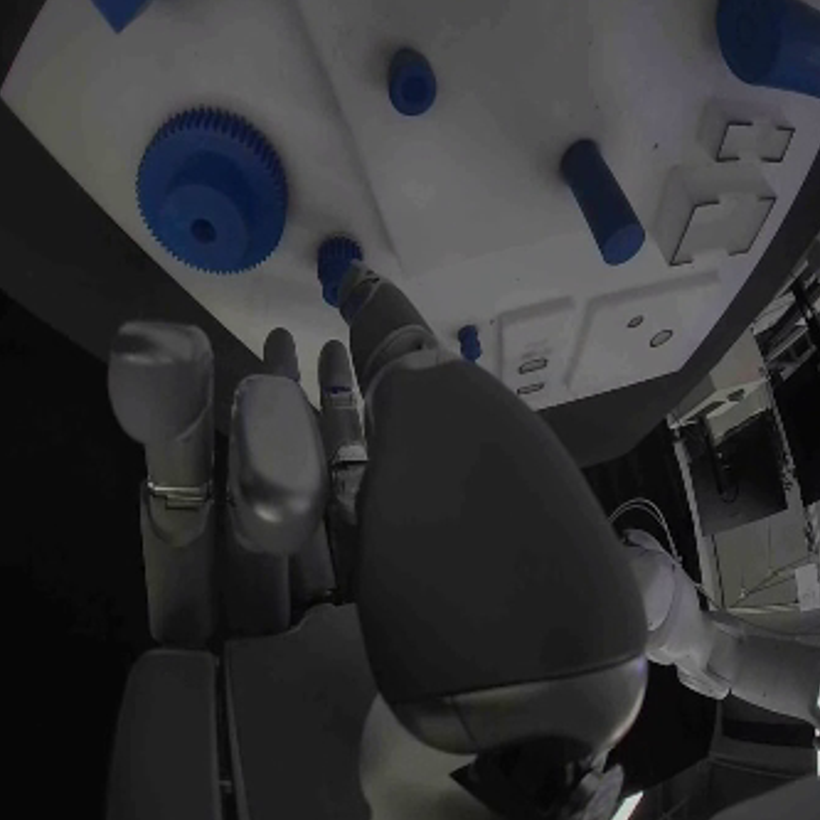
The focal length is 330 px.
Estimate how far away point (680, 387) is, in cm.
34.9
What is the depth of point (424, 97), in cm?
7.4
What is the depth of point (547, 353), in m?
0.231
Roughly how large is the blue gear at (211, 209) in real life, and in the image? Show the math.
True span ≈ 5.3 cm
Edges: (211, 109), (211, 272)
Apparent span = 272 - 109 = 163 px
